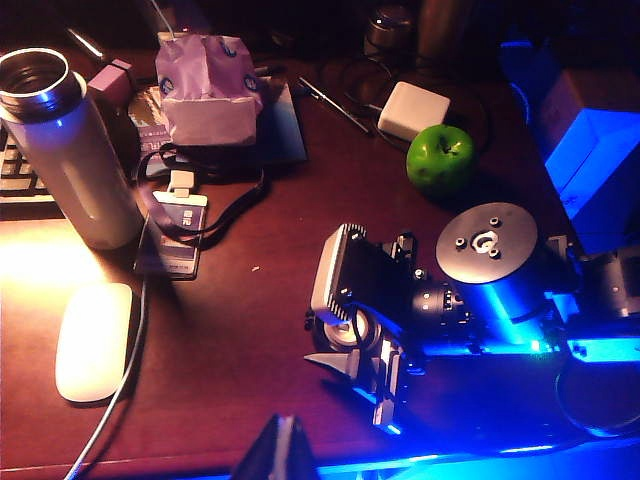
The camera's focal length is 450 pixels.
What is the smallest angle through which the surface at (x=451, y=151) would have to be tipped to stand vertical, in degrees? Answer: 81 deg
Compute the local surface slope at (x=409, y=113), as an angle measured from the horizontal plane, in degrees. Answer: 1 deg
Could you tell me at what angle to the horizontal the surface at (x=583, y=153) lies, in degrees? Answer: 88 deg
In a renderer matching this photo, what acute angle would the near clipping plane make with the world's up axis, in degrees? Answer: 57 deg
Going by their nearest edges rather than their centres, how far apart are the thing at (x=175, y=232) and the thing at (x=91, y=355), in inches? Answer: 0.8 inches
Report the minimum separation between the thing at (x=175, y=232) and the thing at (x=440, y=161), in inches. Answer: 6.6 inches
